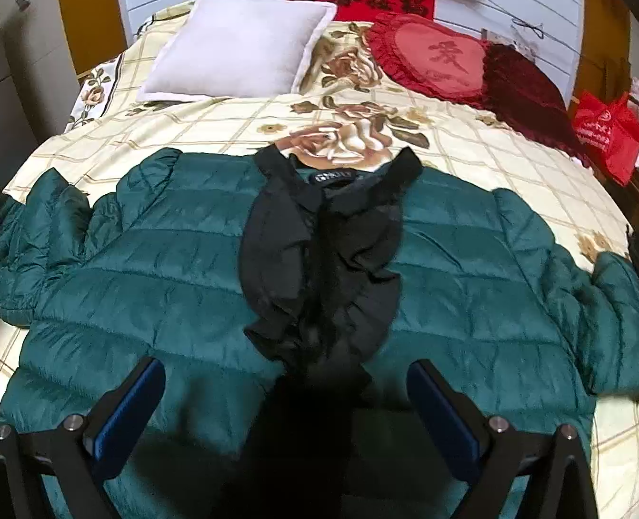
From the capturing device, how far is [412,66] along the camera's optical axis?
70.6 centimetres

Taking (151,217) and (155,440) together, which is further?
(151,217)

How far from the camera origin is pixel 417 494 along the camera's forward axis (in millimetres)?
102

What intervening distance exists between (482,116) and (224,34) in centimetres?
69.3

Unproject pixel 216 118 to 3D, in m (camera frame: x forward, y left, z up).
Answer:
(0.448, 0.174, 0.252)

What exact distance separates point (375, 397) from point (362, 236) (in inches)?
4.36

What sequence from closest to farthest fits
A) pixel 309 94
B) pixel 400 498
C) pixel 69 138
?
pixel 400 498
pixel 69 138
pixel 309 94

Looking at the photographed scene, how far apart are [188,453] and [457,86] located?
3.195ft

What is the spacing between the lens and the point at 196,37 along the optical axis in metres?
0.50

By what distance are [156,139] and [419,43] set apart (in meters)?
0.80

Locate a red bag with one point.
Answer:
(609, 130)

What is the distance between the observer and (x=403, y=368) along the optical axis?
15.1 centimetres

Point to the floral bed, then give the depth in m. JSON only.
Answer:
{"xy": [487, 142], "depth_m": 0.442}

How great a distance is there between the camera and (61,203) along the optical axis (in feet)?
0.63

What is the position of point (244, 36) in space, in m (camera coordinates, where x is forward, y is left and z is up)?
(0.507, 0.149, 0.513)

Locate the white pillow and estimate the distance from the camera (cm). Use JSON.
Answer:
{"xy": [240, 46], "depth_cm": 51.0}

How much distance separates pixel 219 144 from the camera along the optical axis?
376mm

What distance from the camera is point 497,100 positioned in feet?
2.19

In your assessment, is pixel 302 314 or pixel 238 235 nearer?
pixel 302 314

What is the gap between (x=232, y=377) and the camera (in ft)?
0.46
